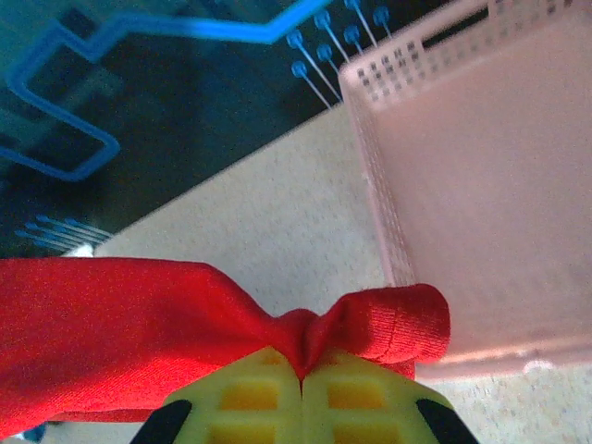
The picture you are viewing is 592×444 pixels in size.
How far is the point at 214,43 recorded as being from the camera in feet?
1.308

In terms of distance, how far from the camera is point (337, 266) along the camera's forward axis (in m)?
0.435

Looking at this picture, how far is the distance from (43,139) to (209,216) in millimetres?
246

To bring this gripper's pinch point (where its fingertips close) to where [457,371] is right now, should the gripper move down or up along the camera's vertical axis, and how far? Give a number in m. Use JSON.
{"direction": "down", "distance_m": 0.072}

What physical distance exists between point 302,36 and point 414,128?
16.7cm

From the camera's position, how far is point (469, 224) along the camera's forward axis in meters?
0.366

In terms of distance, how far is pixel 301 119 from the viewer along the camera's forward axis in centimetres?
52.4

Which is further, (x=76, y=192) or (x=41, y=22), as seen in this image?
(x=76, y=192)

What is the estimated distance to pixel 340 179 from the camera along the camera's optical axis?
0.468m

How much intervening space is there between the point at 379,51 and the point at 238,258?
323 millimetres

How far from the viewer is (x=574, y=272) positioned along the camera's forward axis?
0.309 metres

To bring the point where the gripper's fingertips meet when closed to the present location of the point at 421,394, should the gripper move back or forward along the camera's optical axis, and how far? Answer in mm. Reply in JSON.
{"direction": "back", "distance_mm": 29}

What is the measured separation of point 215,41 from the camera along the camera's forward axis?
0.396 m

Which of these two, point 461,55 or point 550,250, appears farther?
point 461,55

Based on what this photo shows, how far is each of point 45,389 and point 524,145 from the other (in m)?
0.415

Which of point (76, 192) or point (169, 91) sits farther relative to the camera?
point (76, 192)

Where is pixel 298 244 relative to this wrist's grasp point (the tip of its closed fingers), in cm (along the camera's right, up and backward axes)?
(0.0, 1.0, -38.2)

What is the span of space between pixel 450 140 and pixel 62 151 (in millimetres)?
508

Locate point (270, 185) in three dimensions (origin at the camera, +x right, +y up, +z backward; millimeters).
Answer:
(-39, 59, -531)

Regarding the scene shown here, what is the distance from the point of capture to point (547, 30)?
37.6 centimetres

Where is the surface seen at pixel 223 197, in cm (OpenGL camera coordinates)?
(-11.8, 4.5, -57.9)

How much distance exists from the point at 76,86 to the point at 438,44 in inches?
16.23

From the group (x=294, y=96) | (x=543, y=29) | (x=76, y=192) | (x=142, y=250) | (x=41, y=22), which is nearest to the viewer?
(x=41, y=22)

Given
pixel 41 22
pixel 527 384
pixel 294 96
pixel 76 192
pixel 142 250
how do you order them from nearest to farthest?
1. pixel 527 384
2. pixel 41 22
3. pixel 294 96
4. pixel 76 192
5. pixel 142 250

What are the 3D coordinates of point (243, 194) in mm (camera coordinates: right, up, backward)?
(-82, 47, -555)

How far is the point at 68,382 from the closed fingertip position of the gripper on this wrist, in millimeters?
89

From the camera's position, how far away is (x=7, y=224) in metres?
0.628
